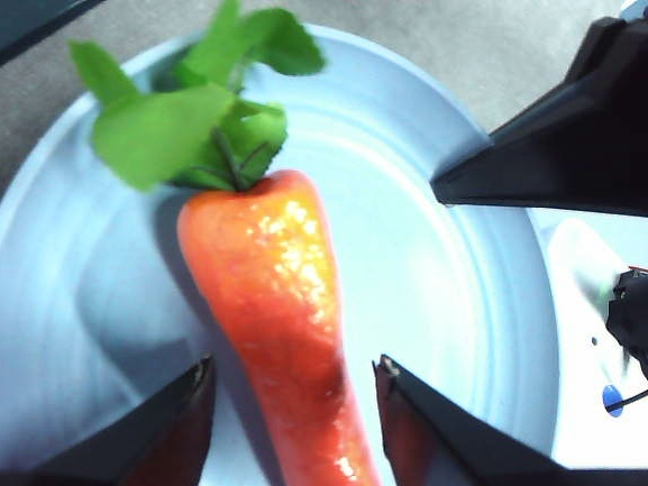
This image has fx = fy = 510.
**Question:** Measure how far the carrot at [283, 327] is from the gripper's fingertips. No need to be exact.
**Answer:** Roughly 0.02 m

